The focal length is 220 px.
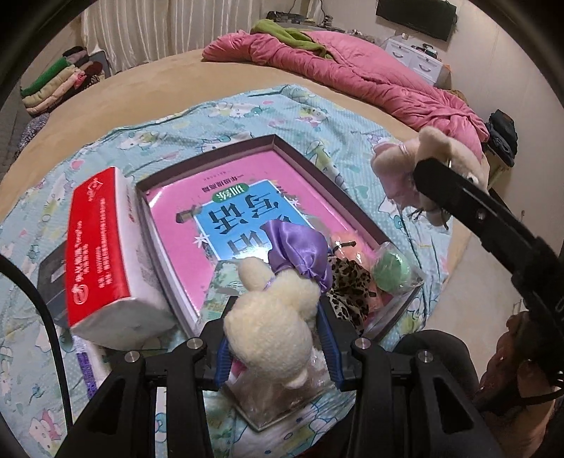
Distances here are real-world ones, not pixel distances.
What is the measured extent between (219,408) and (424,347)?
223mm

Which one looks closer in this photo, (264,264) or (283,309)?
(283,309)

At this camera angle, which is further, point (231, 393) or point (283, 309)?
point (231, 393)

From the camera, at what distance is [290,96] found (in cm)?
47.8

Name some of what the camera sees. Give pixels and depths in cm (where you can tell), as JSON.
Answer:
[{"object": "purple satin dress", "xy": [301, 251], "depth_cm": 11.8}, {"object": "pink book", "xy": [197, 211], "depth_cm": 24.9}, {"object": "clear wrapper", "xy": [391, 271]}, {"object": "tan bed", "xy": [159, 88], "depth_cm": 51.0}, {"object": "pink quilt", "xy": [370, 81], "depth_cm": 49.7}, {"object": "teal cartoon-print cloth", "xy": [317, 116], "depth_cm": 41.4}]

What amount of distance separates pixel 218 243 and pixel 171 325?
3.99 inches

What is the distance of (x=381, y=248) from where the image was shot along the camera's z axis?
0.20 meters

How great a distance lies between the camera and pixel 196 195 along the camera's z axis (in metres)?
0.26

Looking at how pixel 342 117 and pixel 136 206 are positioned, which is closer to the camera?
pixel 136 206

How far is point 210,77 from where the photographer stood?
1.849ft

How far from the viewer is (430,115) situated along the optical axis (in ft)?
1.47

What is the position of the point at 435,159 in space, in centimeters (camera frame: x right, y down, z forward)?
(7.2, -4.0, 7.5)

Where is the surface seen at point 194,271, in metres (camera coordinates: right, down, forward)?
(-0.089, 0.025, 0.212)

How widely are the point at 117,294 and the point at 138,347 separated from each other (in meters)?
0.10

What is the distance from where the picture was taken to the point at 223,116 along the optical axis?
15.61 inches

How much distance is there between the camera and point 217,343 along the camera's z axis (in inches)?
3.14

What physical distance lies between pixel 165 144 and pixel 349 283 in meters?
0.39

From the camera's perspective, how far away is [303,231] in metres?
0.13
